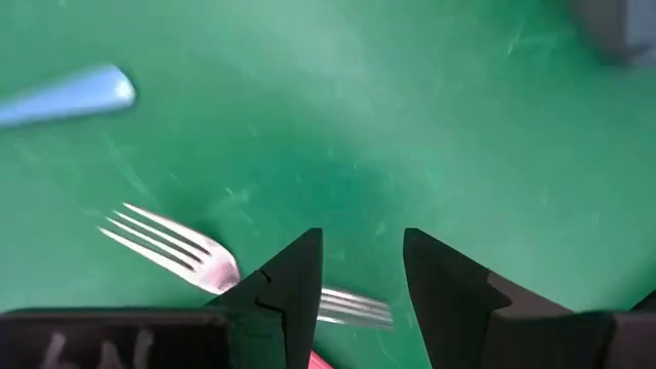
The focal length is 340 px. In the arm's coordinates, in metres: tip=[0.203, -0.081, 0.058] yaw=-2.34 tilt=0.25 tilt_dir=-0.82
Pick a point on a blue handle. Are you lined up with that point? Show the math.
Blue handle: pixel (67, 97)
Going straight down, the gripper lands at: (353, 207)
Gap right in the picture ≈ -0.141 m
Gap up in the picture ≈ 0.055 m
Picture right, in the arm's axes = (cos(yaw), sin(yaw)) = (cos(-2.34), sin(-2.34)) = (-0.696, -0.718)
Picture up, in the arm's axes = (-sin(yaw), cos(yaw)) = (0.718, -0.696)
Move = gap right × picture right + gap up × picture up = -0.141 × (-0.696, -0.718) + 0.055 × (0.718, -0.696) = (0.138, 0.063) m
Target = tip + move = (0.203, -0.081) + (0.138, 0.063) = (0.341, -0.018) m
Distance to move = √(0.138² + 0.063²) = 0.152 m
Lined up (within 0.02 m)? 0.152 ≥ 0.02, so no
